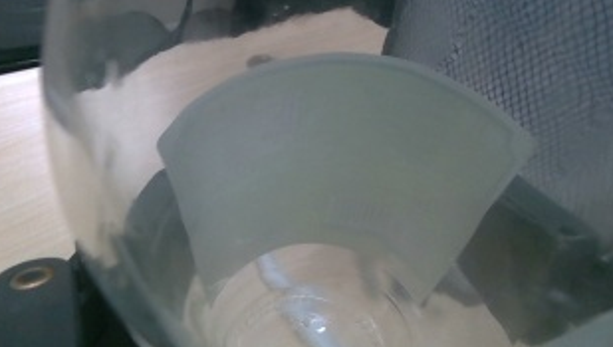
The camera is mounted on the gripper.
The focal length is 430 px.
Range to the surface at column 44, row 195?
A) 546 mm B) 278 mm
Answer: B) 278 mm
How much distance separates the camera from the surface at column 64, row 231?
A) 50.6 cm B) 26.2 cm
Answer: B) 26.2 cm
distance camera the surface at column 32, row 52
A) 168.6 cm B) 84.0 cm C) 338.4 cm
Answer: B) 84.0 cm
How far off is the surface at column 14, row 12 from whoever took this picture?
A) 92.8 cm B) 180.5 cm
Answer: A) 92.8 cm
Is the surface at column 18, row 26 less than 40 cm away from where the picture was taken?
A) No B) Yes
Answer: A) No
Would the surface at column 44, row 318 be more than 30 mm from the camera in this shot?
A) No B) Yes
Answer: B) Yes
